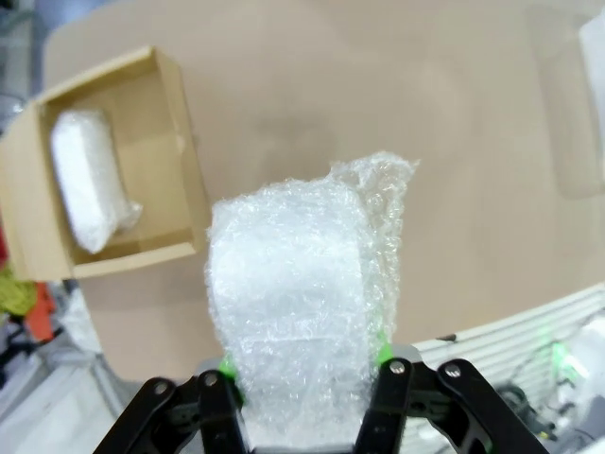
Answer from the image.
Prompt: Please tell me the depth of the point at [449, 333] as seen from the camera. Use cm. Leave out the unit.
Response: 48.7

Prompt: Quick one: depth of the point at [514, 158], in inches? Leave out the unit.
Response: 17.2

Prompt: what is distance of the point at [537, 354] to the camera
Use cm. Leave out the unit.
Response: 65.6

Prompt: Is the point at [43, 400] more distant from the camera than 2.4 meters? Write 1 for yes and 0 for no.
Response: 0

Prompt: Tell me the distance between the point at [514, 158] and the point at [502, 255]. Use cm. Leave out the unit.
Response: 14.8

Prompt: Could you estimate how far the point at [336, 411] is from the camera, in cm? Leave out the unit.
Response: 11.0

